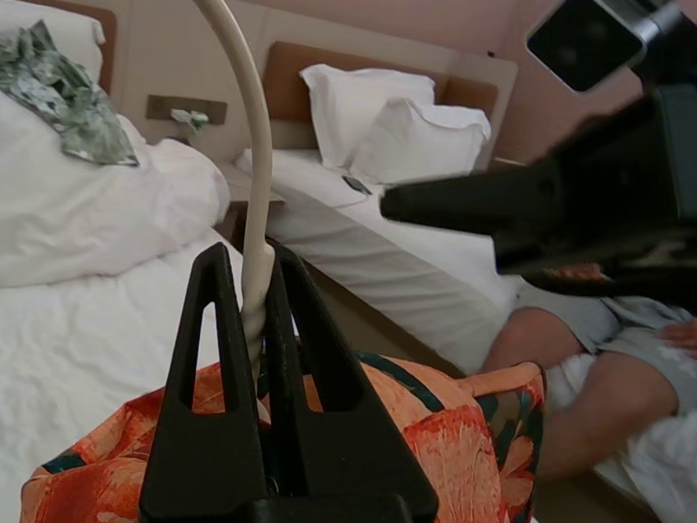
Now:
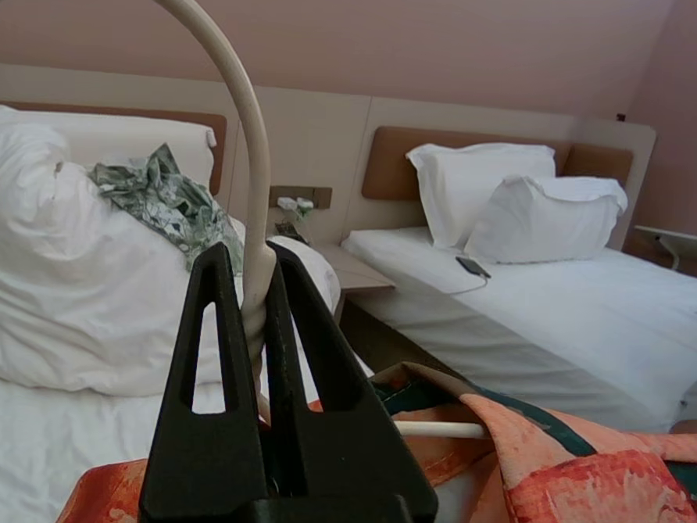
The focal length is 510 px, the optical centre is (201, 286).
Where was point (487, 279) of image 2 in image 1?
[369, 195]
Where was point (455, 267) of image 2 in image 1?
[341, 184]
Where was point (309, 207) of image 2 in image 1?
[204, 121]
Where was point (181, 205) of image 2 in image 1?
[57, 84]
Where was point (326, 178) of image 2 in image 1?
[221, 92]
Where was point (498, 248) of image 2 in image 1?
[380, 168]
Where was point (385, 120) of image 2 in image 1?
[281, 35]
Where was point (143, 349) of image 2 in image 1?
[14, 236]
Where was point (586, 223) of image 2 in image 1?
[456, 149]
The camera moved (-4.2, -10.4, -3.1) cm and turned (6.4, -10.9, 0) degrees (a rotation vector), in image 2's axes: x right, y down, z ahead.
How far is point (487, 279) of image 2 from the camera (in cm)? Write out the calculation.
Match in image 1: (369, 195)
Lens distortion: small
With the camera's turn undone = (369, 195) rotated by (-6.4, 10.9, 0) degrees = (482, 248)
Disparity in y = 248 − 279 = -31 px
Pixels from centre = 248 − 286 = -38 px
Depth = (focal length × move down − pixels from centre × move ahead) ÷ disparity = (510 × (-10.4) − (-38) × (-3.1)) ÷ (-31) = (-5304 − 117.8) ÷ (-31) = -5421.8 ÷ (-31) = 174.9 cm
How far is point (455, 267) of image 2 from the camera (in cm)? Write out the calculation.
Match in image 1: (341, 184)
Lens distortion: small
With the camera's turn undone = (341, 184) rotated by (-6.4, 10.9, 0) degrees = (449, 237)
Disparity in y = 237 − 267 = -30 px
Pixels from centre = 237 − 286 = -49 px
Depth = (focal length × move down − pixels from centre × move ahead) ÷ disparity = (510 × (-10.4) − (-49) × (-3.1)) ÷ (-30) = (-5304 − 151.9) ÷ (-30) = -5455.9 ÷ (-30) = 181.9 cm
